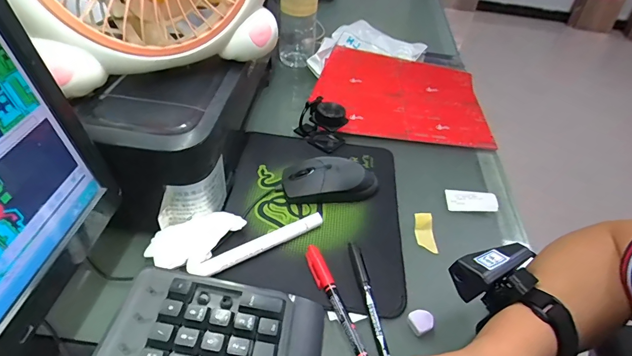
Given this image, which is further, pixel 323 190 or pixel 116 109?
pixel 323 190

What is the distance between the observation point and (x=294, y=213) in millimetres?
415

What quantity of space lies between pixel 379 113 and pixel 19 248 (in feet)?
1.525

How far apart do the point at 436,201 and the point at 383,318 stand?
174 mm

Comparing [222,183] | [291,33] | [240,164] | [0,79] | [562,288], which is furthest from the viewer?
[291,33]

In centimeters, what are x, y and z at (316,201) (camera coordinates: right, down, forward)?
(0.1, 2.7, 42.4)

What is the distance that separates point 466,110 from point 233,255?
0.448 meters

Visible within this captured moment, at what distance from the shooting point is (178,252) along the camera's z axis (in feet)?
1.160

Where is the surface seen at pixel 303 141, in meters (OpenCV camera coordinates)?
(-0.018, -0.050, 0.513)

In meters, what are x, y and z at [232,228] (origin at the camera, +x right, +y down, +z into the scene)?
(-0.082, 0.049, 0.366)

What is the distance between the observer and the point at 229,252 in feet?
1.173

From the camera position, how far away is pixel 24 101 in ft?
0.764

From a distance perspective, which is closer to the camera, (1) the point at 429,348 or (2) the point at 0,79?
(2) the point at 0,79

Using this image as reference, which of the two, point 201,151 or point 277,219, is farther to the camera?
point 277,219

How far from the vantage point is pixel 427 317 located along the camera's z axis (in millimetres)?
326

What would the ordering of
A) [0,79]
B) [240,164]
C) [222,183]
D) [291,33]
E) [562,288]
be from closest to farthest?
[0,79]
[562,288]
[222,183]
[240,164]
[291,33]

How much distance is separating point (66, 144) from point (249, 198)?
194mm

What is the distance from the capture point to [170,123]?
1.036ft

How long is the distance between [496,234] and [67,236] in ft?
1.346

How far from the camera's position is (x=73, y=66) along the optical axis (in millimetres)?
295

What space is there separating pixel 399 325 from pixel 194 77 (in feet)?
0.991

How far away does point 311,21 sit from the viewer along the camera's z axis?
637 mm

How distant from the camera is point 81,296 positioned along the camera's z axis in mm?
327
